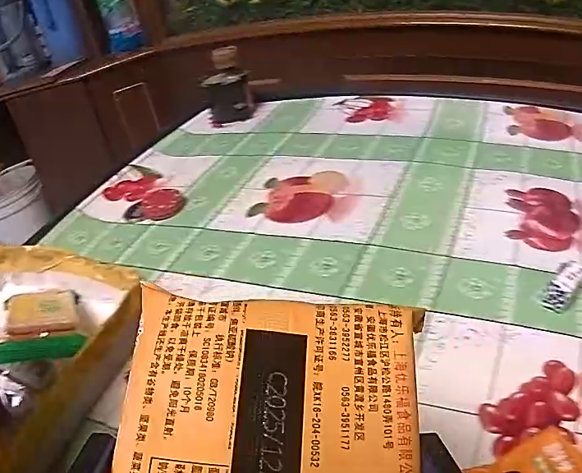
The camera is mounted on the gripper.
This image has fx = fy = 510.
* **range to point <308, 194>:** 44.2 centimetres.
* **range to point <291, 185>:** 46.0 centimetres.
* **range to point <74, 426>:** 26.0 centimetres.
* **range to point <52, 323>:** 27.8 centimetres.
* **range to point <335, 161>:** 48.8 centimetres.
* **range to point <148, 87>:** 146.7 centimetres.
